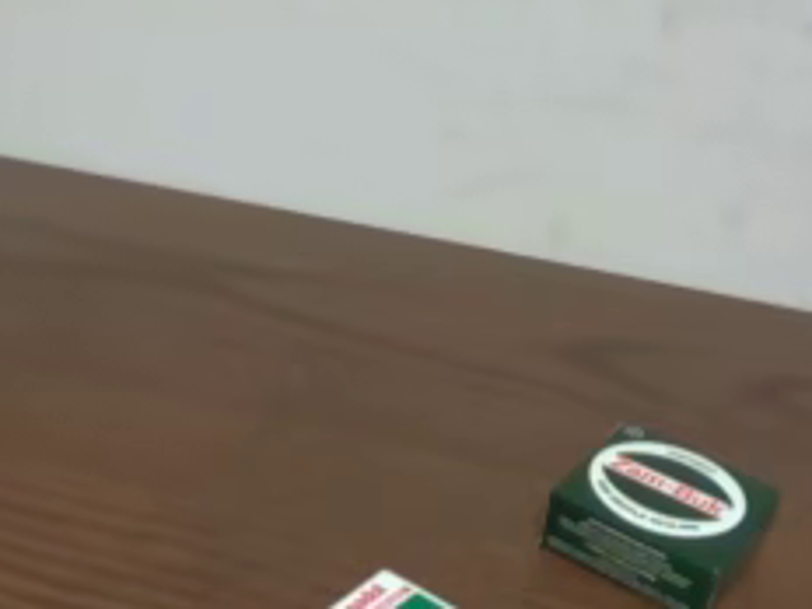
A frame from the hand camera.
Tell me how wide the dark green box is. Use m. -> It measures about 0.065 metres.
